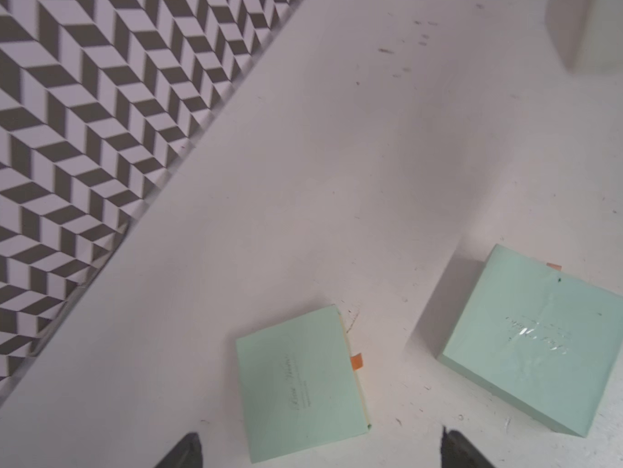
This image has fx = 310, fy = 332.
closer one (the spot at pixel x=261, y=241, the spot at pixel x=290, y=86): The spot at pixel x=261, y=241.
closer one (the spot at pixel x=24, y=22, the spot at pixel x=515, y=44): The spot at pixel x=24, y=22.
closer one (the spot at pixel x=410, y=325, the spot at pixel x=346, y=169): The spot at pixel x=410, y=325.
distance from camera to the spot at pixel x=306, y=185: 332 mm.
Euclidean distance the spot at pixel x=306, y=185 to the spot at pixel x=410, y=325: 166 mm.
